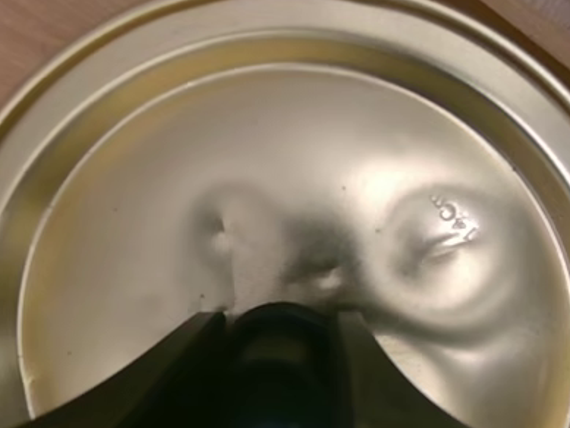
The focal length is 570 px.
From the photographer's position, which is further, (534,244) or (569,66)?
(569,66)

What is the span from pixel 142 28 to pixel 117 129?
2.3 cm

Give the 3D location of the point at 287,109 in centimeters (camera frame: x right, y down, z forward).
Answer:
(0.1, -2.3, 12.5)

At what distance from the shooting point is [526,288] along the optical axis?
0.402 feet

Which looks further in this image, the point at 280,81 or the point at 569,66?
the point at 569,66

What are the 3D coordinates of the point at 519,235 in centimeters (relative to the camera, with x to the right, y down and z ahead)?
(5.1, 0.5, 12.1)

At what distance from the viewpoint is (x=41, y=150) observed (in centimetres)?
13.3

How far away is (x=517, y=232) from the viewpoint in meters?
0.121

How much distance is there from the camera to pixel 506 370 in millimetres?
125

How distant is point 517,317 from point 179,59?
0.309 ft

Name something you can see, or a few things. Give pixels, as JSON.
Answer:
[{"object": "dark knob", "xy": [277, 406]}]

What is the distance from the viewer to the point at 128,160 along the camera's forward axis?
132 mm

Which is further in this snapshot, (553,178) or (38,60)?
(38,60)

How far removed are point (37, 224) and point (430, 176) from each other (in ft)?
0.304

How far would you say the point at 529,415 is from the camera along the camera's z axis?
0.416ft

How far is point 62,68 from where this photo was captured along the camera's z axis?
12.8 cm

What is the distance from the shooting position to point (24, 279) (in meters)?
0.144

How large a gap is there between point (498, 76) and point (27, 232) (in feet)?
0.372
